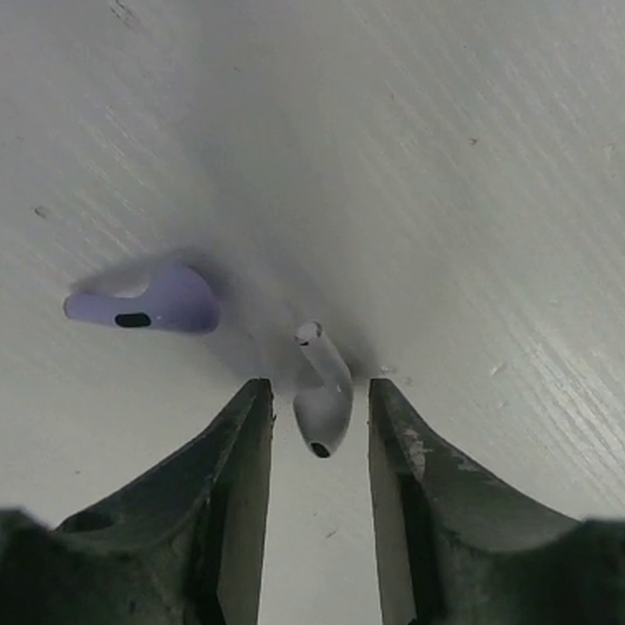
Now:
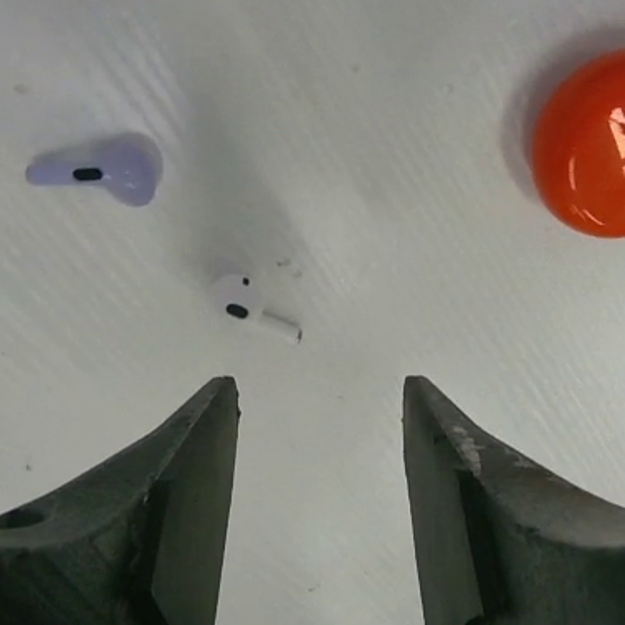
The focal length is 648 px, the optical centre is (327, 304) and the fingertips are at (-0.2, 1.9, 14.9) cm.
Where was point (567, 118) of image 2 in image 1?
out of view
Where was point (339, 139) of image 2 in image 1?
[454, 230]
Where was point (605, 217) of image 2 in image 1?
out of view
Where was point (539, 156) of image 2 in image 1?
out of view
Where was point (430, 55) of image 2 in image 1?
[584, 111]
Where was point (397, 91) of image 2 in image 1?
[535, 163]
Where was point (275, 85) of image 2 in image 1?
[361, 173]
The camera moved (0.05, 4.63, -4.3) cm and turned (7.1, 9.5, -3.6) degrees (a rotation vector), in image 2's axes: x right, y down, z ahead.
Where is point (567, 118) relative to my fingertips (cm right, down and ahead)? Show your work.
In image 1: out of view, so can't triangulate
Estimated depth ≈ 15.9 cm
Right of the camera = (x - centre x) * depth / focal length = (567 - 327) * 15.9 / 648 = 5.9 cm
Down from the camera = (y - centre y) * depth / focal length = (118 - 304) * 15.9 / 648 = -4.6 cm
Offset = (right, down, depth) - fingertips = (5.9, -4.6, 15.9) - (-0.2, 1.9, 14.9) = (6.1, -6.5, 1.0) cm
Between the fingers? no
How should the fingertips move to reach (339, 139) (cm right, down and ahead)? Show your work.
In image 1: (454, 230)
Lens distortion: small
Corrected for the turn = (454, 230) rotated by (-7.1, -9.5, 3.6) degrees = (346, 316)
Parallax in y = 316 - 139 = 177 px
Pixels from centre = 316 - 304 = 12 px
Depth = (focal length * move down - pixels from centre * move ahead) / parallax = (648 * 4.63 - 12 * (-4.3)) / 177 = (3000.24 - (-51.6)) / 177 = 3051.84 / 177 = 17.2 cm
Right of the camera = (x - centre x) * depth / focal length = (339 - 327) * 17.2 / 648 = 0.3 cm
Down from the camera = (y - centre y) * depth / focal length = (139 - 304) * 17.2 / 648 = -4.4 cm
Offset = (right, down, depth) - fingertips = (0.3, -4.4, 17.2) - (-0.2, 1.9, 14.9) = (0.5, -6.3, 2.3) cm
Between the fingers? no
